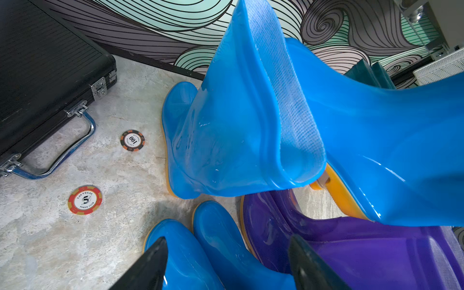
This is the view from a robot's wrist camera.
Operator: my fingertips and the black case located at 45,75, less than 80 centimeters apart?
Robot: yes
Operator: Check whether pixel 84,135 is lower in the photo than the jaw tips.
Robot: no
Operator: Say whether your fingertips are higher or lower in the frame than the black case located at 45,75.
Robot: lower
